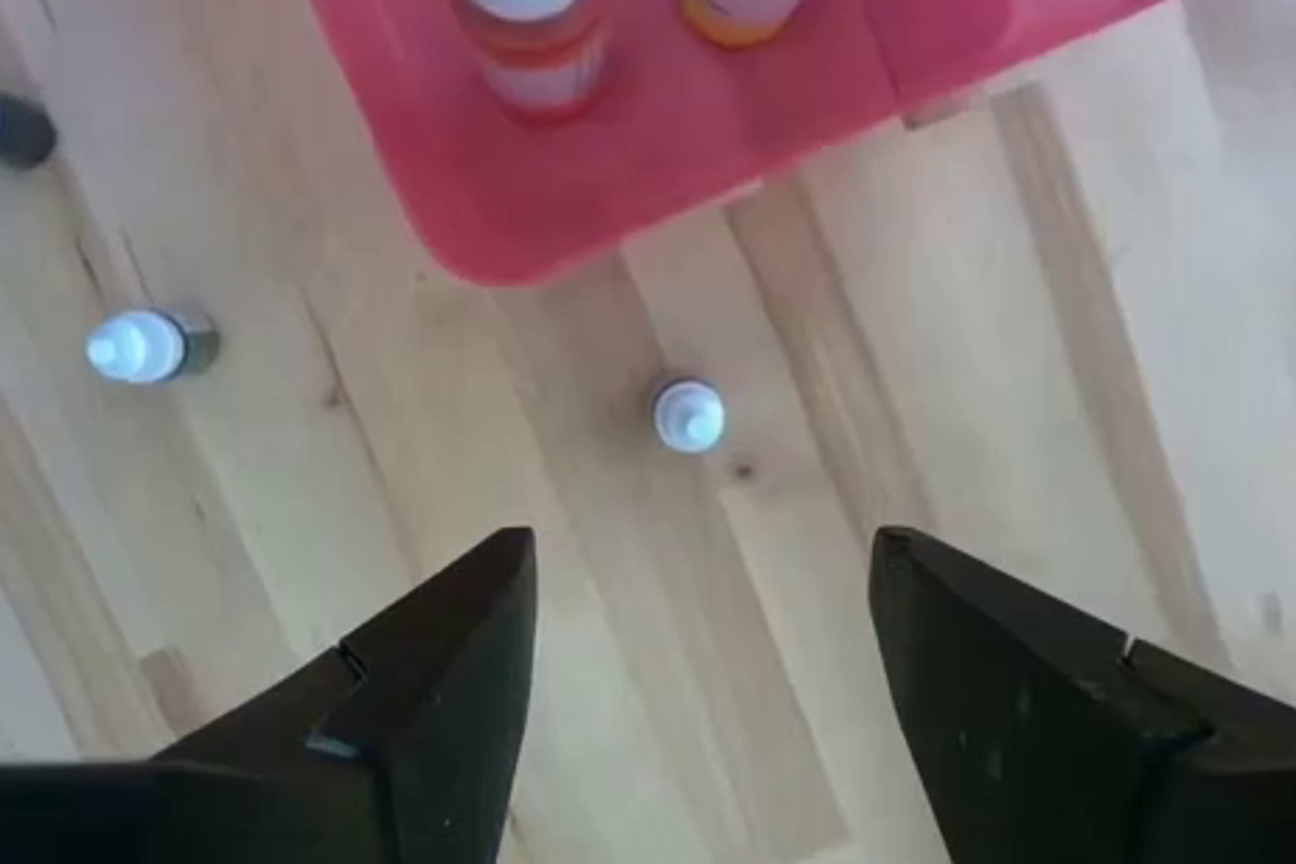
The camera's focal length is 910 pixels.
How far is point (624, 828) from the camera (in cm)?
28.2
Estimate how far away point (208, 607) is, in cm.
26.5
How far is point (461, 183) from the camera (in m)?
0.254
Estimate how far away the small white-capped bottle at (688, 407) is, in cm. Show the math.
Actual size ≈ 2.0 cm
Endpoints: (688, 377), (688, 453)
Size in pixels = 453 − 377 = 76 px
Distance = focal length × actual size ÷ size in pixels = 910 × 2.0 ÷ 76 = 23.9 cm
